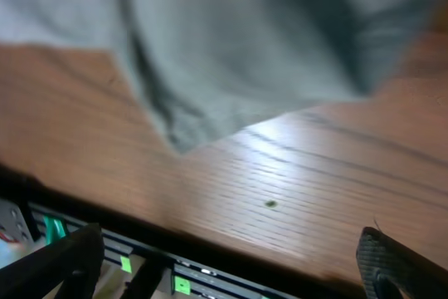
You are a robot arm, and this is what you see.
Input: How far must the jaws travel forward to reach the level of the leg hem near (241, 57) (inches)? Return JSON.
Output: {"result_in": 3.8}
